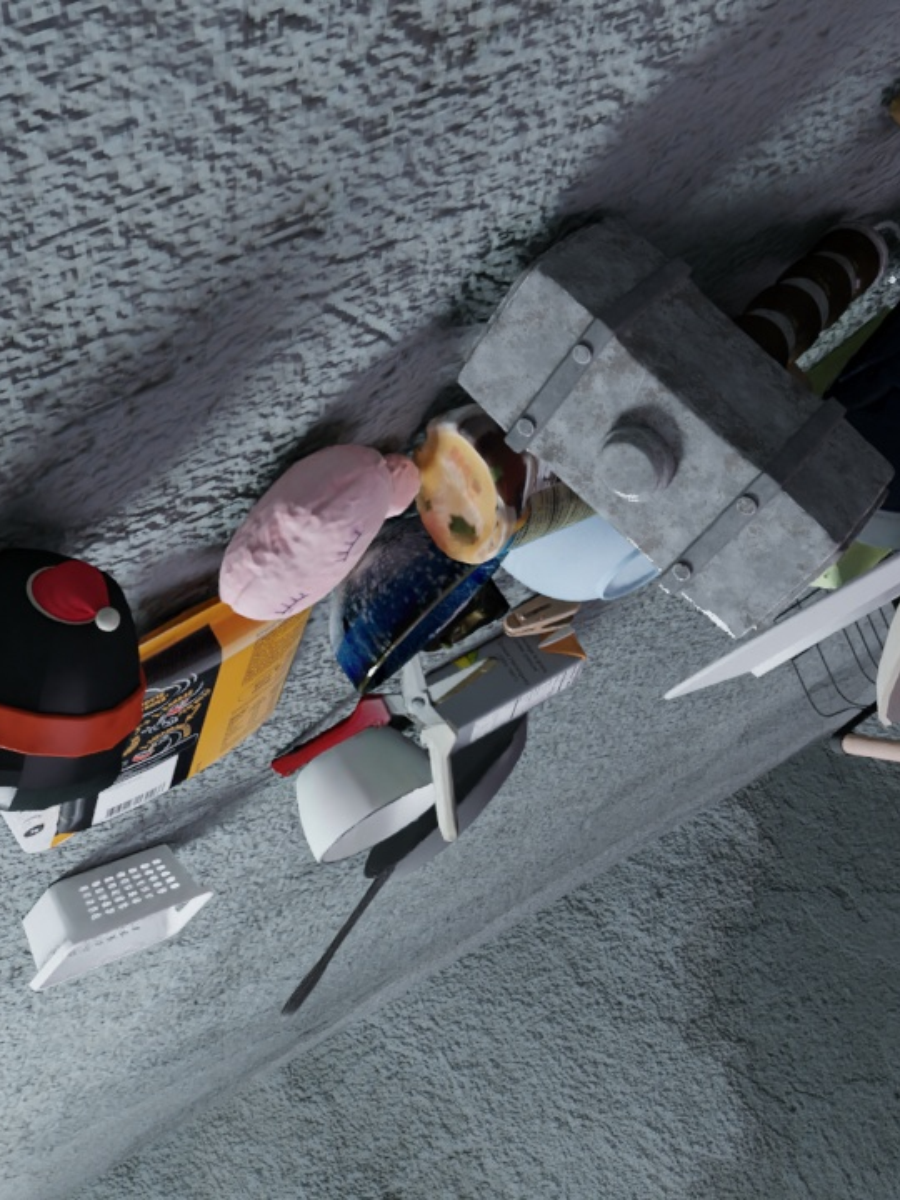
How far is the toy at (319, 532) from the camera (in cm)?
73.0
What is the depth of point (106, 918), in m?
1.07
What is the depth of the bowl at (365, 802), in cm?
117.2
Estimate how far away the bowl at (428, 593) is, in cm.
81.7
